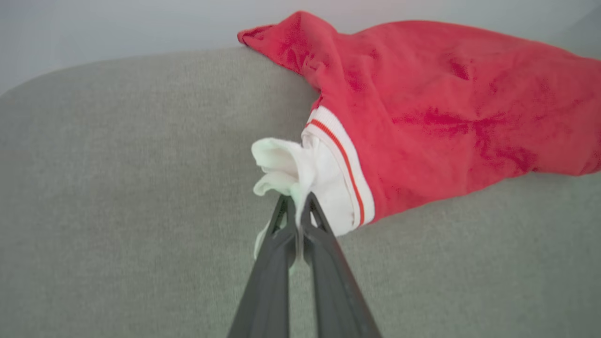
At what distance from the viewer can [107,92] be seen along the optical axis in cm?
25.5

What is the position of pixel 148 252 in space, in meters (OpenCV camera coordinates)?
(-0.133, 0.078, 0.201)

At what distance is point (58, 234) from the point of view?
0.675ft

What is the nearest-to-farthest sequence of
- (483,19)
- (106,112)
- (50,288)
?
1. (50,288)
2. (106,112)
3. (483,19)

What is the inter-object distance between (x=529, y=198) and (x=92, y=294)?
1.447 feet

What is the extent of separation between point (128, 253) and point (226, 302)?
9.8 centimetres

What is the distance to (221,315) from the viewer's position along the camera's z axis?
18.7 cm

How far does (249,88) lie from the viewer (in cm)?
26.5

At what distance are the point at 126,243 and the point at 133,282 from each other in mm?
34

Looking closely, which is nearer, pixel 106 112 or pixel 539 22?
pixel 106 112

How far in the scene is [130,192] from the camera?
21.8 centimetres

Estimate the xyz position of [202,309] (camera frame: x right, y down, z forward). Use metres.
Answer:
(-0.080, 0.121, 0.187)

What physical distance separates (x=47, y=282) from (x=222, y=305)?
0.537 feet

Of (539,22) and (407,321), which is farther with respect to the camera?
(539,22)

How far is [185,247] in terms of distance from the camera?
0.203m

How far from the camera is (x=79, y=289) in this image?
0.190 meters

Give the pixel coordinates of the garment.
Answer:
(445, 117)

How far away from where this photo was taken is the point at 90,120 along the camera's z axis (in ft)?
0.802
